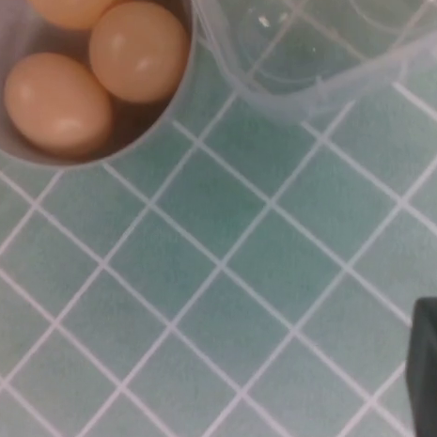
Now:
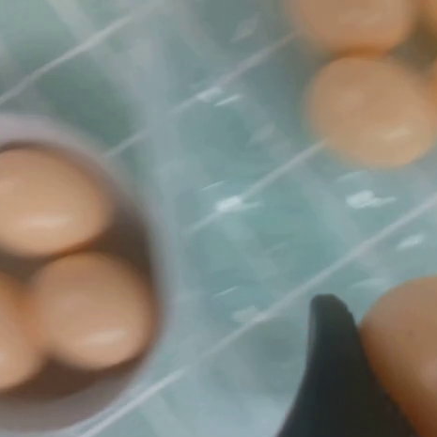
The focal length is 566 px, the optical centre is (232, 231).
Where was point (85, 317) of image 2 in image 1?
[130, 49]
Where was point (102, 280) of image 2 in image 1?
[134, 16]
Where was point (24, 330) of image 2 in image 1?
[90, 84]
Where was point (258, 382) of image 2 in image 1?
[297, 86]
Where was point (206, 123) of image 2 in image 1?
out of view
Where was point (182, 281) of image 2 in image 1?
[207, 26]
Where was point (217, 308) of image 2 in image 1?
[244, 38]
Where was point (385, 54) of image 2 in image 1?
out of view
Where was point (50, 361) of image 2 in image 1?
[121, 117]
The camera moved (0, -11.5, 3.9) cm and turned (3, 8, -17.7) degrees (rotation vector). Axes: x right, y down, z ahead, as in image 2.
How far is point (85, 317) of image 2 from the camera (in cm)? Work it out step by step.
Match in image 1: (130, 49)
Lens distortion: small
With the camera's turn undone = (130, 49) rotated by (-3, -8, 17.7) degrees = (107, 41)
Parallax in y = 41 − 317 = -276 px
Pixels from centre = 41 − 231 = -190 px
Depth = (focal length × move down − pixels from centre × move ahead) ÷ parallax = (566 × (-11.5) − (-190) × 3.9) ÷ (-276) = (-6509 − (-741)) ÷ (-276) = -5768 ÷ (-276) = 20.9 cm
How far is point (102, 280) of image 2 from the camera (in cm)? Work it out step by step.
Match in image 1: (134, 16)
Lens distortion: small
With the camera's turn undone = (134, 16) rotated by (-3, -8, 17.7) degrees = (121, 12)
Parallax in y = 12 − 280 = -268 px
Pixels from centre = 12 − 231 = -219 px
Depth = (focal length × move down − pixels from centre × move ahead) ÷ parallax = (566 × (-11.5) − (-219) × 3.9) ÷ (-268) = (-6509 − (-854.1)) ÷ (-268) = -5654.9 ÷ (-268) = 21.1 cm
